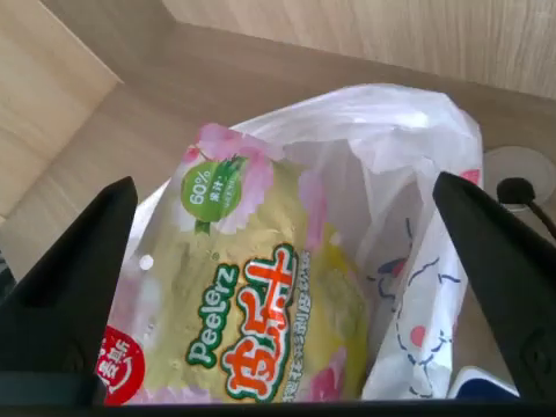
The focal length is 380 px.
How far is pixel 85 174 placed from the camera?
20.93 inches

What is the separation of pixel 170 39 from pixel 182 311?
550 mm

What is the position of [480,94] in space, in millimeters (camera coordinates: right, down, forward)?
(185, -105, 359)

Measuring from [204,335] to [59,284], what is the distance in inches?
5.03

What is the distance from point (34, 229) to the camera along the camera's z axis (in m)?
0.517

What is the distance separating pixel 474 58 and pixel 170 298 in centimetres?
32.2

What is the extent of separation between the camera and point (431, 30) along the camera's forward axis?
1.104 feet

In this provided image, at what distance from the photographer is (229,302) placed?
20.3 cm

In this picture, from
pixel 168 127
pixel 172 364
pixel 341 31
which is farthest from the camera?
pixel 168 127

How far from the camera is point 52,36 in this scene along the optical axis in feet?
1.693

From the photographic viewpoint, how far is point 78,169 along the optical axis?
0.545m

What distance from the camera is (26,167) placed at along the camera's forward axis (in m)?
0.567

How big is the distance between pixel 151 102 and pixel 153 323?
0.440 metres

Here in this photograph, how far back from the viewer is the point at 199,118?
495 millimetres

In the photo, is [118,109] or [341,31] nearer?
[341,31]

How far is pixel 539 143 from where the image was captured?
1.046 feet

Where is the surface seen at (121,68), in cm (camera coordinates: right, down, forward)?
(-25.1, -22.4, 59.0)

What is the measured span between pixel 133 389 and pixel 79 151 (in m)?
0.485

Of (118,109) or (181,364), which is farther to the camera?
(118,109)

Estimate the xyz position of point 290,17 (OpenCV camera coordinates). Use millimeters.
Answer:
(14, -218, 434)

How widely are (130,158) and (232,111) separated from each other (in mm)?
157

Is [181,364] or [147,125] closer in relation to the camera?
[181,364]

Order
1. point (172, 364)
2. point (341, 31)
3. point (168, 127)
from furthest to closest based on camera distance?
1. point (168, 127)
2. point (341, 31)
3. point (172, 364)
